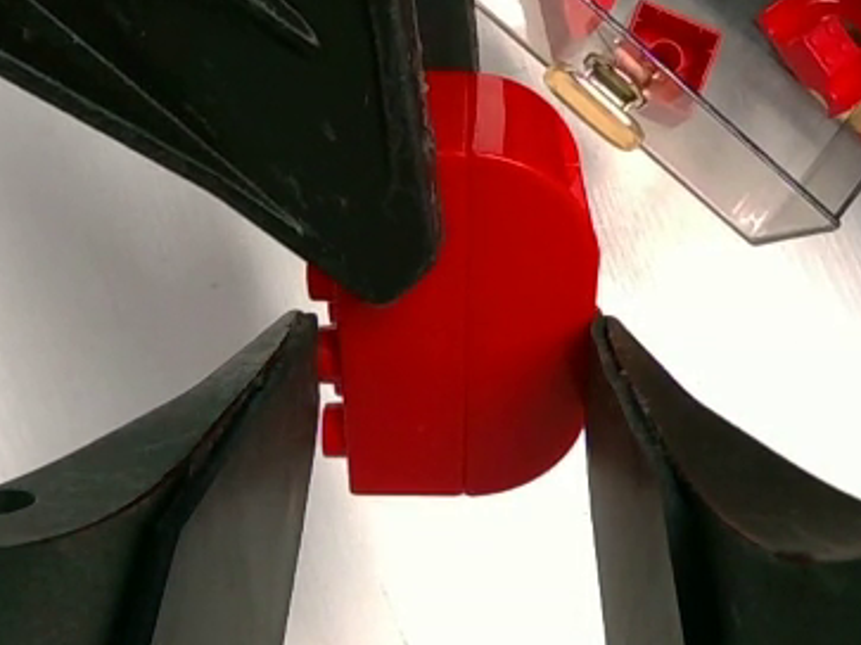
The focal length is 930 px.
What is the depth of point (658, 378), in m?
0.113
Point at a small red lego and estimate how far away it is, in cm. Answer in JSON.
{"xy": [458, 378], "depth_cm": 14.2}
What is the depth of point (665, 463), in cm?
8.6
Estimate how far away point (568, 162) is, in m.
0.136
